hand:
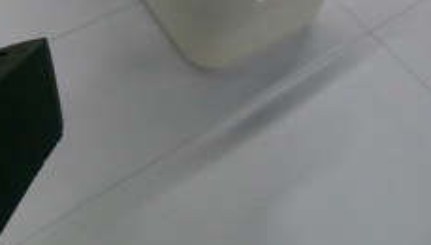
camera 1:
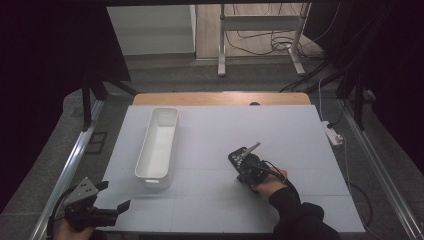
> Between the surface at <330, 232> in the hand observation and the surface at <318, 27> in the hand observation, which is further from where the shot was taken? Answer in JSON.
{"value": "surface at <318, 27> in the hand observation"}
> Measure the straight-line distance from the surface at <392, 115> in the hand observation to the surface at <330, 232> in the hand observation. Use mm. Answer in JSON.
{"value_mm": 73}
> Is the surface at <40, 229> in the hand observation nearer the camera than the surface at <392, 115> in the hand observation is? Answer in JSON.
{"value": true}
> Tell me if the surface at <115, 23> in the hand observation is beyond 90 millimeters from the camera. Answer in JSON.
{"value": true}
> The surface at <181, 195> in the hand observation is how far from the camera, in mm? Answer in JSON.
{"value_mm": 192}
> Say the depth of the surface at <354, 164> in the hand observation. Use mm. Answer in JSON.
{"value_mm": 202}
